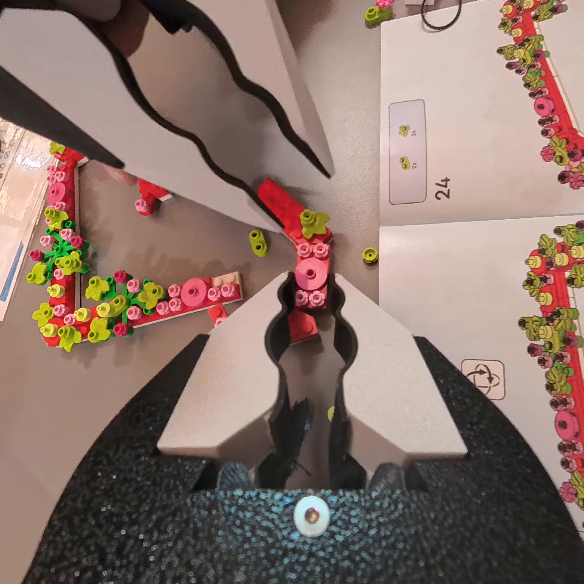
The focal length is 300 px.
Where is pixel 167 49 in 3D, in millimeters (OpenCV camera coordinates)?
(-88, -173, 232)

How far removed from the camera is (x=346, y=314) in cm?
10.3

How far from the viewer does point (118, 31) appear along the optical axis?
0.13 metres

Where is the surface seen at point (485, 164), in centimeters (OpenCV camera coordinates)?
(9.1, -5.9, 13.9)

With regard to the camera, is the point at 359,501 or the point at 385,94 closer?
the point at 359,501

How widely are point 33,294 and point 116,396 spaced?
104 millimetres

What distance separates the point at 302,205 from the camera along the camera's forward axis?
170 millimetres

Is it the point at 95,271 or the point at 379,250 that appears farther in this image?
the point at 95,271

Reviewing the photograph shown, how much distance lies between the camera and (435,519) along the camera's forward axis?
0.05 meters

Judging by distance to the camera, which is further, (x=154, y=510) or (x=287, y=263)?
(x=287, y=263)

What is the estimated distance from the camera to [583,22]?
14.3 centimetres

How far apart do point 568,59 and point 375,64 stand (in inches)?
3.60

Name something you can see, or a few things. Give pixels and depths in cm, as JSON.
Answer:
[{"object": "L-shaped flowered assembly", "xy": [105, 298], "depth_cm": 18.4}, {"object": "open instruction booklet", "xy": [493, 220], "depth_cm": 13.5}, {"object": "red lego strip", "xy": [311, 259], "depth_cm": 14.7}]

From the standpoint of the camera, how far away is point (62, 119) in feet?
0.34

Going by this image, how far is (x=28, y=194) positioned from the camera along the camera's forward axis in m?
0.24

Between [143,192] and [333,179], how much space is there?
0.12m

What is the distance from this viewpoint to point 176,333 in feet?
0.58

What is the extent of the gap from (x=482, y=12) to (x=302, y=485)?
0.26 metres
